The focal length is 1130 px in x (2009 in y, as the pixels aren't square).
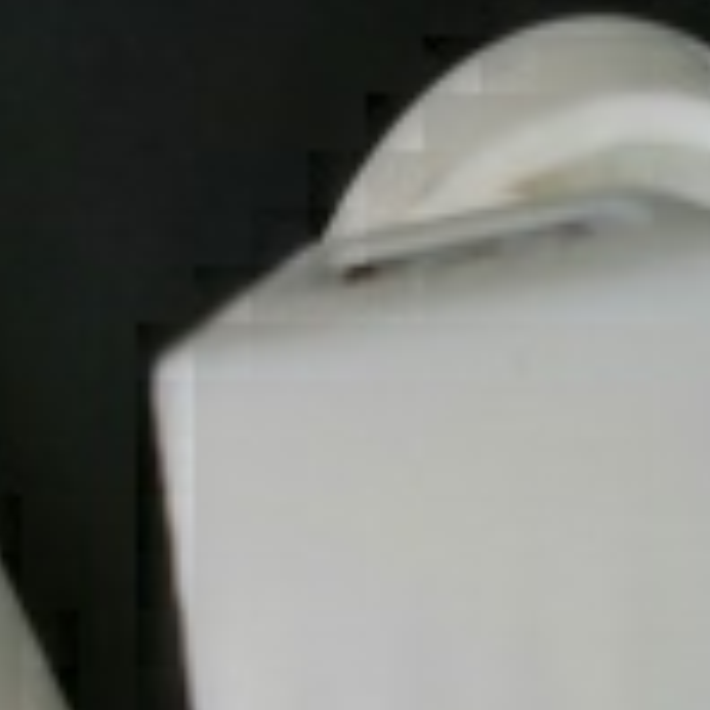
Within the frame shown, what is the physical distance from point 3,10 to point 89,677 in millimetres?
57

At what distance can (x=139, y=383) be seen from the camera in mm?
165

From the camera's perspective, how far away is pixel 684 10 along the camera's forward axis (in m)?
0.152

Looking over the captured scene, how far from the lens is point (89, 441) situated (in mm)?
167

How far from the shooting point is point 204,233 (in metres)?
0.161

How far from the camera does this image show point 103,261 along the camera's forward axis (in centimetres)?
16.2

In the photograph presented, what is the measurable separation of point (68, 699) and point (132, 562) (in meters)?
0.016

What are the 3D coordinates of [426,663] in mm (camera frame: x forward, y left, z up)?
(74, -5, -11)

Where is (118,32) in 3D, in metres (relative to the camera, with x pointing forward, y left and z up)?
(0.156, 0.032, 0.025)

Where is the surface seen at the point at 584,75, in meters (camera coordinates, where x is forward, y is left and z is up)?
(0.116, -0.024, 0.016)

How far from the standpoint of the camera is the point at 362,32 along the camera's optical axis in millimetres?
155

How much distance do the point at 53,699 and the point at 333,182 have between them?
0.195 ft

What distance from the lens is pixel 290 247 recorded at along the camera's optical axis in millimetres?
160

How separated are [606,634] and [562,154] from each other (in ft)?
0.147

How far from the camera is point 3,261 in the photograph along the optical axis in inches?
6.41

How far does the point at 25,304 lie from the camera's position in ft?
0.538

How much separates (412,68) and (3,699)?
7.4 centimetres
